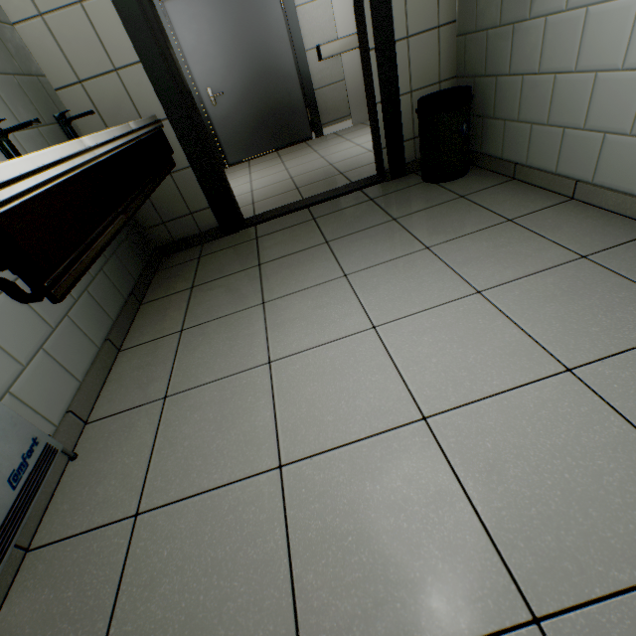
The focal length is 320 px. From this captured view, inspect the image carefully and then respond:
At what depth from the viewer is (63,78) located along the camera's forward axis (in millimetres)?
2080

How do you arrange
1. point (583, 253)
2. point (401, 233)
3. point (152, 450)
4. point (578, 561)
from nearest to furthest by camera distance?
point (578, 561) → point (152, 450) → point (583, 253) → point (401, 233)

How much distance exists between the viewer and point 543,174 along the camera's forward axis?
1979mm

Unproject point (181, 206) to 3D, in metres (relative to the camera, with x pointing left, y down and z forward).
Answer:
(1.14, -0.94, 2.66)

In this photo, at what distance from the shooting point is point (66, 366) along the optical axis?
4.82 ft

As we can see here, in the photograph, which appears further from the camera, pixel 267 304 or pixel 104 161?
pixel 267 304

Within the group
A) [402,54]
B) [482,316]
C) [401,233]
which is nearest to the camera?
[482,316]

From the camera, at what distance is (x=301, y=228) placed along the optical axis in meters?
2.56

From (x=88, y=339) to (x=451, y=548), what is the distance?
1.82m

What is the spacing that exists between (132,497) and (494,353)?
4.54ft

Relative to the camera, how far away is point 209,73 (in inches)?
183

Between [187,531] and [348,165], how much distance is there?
362 cm

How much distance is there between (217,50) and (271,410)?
545cm

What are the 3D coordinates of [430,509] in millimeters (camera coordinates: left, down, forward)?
(-300, 510, 847)

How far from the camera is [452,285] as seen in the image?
5.00 ft

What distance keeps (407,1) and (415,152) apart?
0.97 metres

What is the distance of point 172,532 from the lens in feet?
3.21

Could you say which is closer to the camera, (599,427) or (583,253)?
(599,427)

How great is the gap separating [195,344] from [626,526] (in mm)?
1711

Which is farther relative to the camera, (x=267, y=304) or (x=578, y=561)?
(x=267, y=304)

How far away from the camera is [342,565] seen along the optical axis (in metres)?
0.80

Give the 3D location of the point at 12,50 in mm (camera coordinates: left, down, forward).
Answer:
(1754, -1537, 1825)

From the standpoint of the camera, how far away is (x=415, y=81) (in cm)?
247
